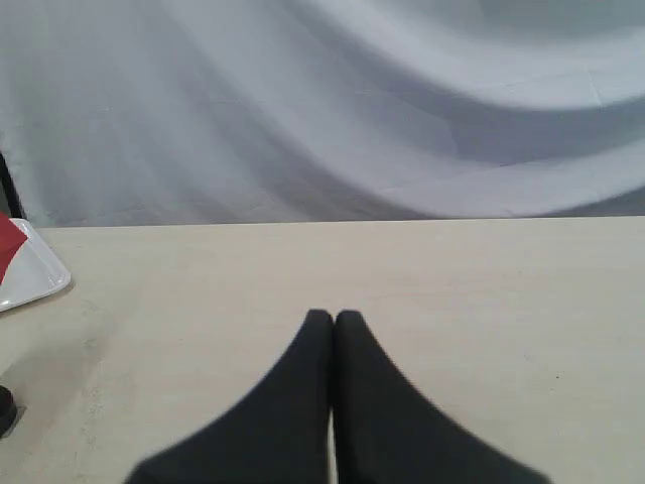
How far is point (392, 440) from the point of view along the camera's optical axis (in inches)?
2.57

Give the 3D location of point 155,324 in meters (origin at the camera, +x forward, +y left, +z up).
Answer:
(0.491, 0.163, -0.100)

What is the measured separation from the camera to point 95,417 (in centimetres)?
38.1

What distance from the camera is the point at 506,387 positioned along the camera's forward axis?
0.400 m

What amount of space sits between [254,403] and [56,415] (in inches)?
15.00

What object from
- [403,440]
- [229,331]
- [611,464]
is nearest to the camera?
[403,440]

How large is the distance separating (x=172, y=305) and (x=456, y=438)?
19.27 inches

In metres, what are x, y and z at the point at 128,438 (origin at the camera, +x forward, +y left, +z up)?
(0.361, 0.139, -0.156)

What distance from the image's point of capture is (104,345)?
18.22 inches

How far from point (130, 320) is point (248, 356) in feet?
0.457

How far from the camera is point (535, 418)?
1.214 feet

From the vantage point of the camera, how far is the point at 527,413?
0.374m

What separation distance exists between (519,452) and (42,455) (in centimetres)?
33.0

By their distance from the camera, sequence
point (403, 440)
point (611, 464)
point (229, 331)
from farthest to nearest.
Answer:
point (229, 331) → point (611, 464) → point (403, 440)

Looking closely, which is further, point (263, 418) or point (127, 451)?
point (127, 451)

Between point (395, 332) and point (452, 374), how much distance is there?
2.76 inches

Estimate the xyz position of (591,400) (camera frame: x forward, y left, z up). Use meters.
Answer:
(0.387, -0.208, -0.138)

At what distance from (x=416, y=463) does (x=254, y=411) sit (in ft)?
0.088

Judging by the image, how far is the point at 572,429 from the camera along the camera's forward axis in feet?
1.185

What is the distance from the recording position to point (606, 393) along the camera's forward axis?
39.4 cm

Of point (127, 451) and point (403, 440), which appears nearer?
point (403, 440)

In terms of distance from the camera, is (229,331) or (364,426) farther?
(229,331)

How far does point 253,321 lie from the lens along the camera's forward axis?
0.491 m
